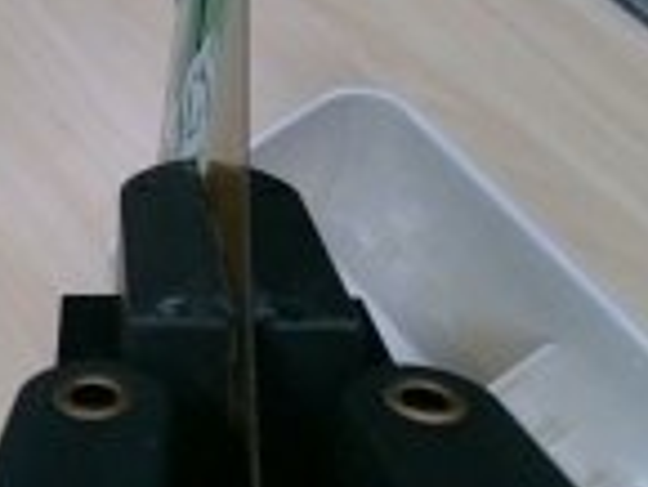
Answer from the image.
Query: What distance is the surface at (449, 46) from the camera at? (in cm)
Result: 50.1 centimeters
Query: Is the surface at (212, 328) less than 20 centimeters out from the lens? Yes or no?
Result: yes
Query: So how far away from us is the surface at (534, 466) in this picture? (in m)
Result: 0.068 meters
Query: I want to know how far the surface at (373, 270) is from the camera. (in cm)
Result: 43.5 centimeters
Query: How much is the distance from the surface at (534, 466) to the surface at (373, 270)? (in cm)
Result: 36.7 centimeters
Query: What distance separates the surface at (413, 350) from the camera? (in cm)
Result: 43.4 centimeters
